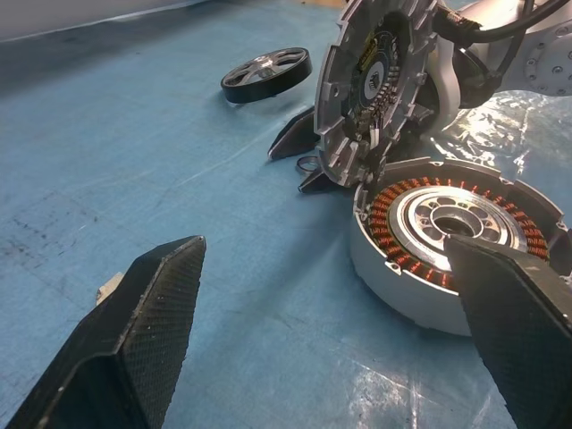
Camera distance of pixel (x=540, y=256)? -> 144 millimetres
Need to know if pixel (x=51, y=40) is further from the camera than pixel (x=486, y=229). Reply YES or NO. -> YES
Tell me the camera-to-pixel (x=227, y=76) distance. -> 335 millimetres
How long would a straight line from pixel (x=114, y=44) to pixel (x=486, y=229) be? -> 510 millimetres
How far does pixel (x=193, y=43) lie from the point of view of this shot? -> 470 millimetres
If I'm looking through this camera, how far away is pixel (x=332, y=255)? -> 185 millimetres
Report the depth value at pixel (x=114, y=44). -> 471 millimetres
